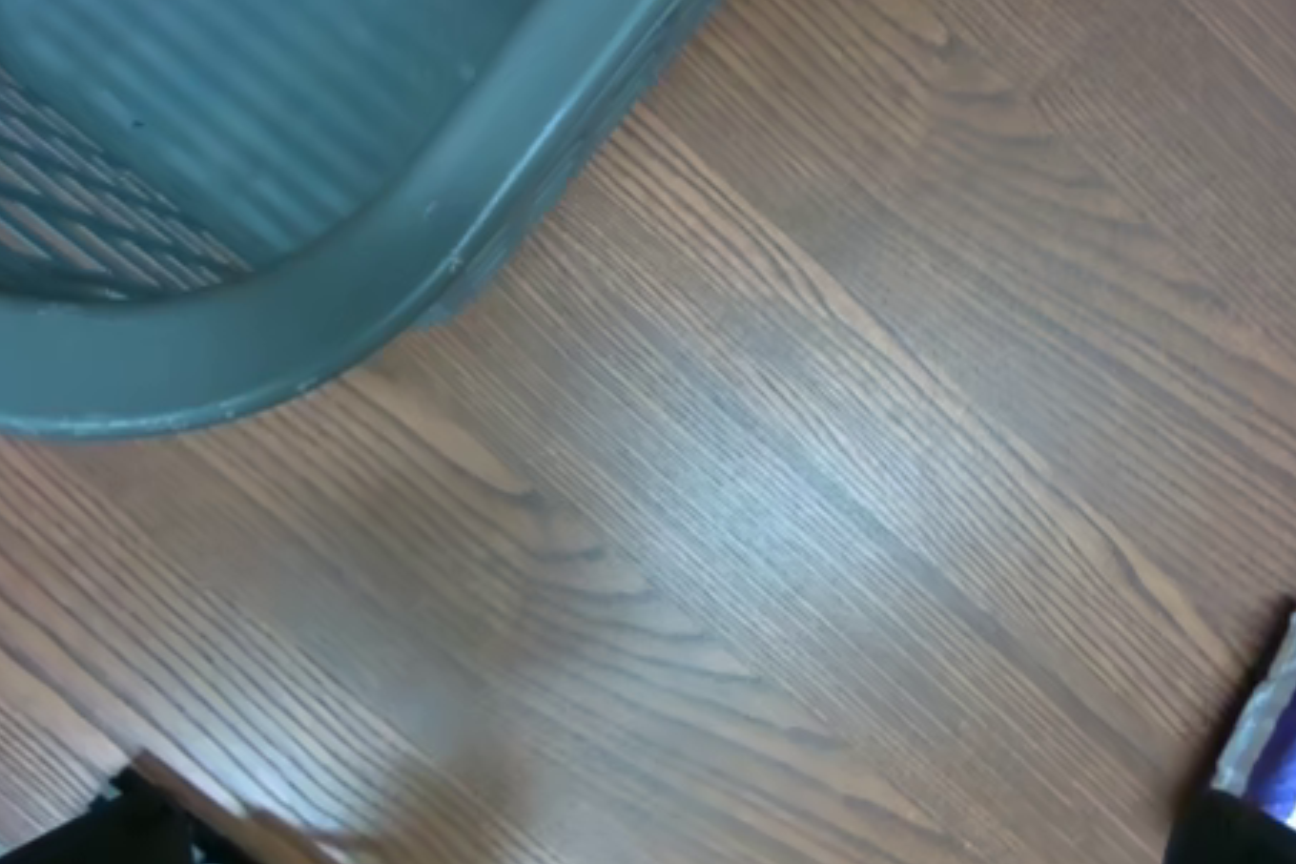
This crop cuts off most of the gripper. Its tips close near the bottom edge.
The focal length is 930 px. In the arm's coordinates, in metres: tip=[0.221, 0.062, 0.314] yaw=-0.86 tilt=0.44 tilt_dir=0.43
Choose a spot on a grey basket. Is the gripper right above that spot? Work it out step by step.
Grey basket: at (216, 167)
Where the gripper would land: (564, 562)
Offset right in the picture ≈ -0.149 m
Offset up in the picture ≈ 0.166 m
Picture right, in the arm's axes = (cos(yaw), sin(yaw)) = (cos(-0.86), sin(-0.86)) = (0.652, -0.758)
Picture up, in the arm's axes = (-sin(yaw), cos(yaw)) = (0.758, 0.652)
Move = offset right * picture right + offset up * picture up = -0.149 * (0.652, -0.758) + 0.166 * (0.758, 0.652) = (0.029, 0.221) m
New position = tip + move = (0.221, 0.062) + (0.029, 0.221) = (0.250, 0.283) m
Length of the move = sqrt(0.029^2 + 0.221^2) = 0.223 m
Lined up (within 0.02 m)? 0.223 >= 0.02, so no
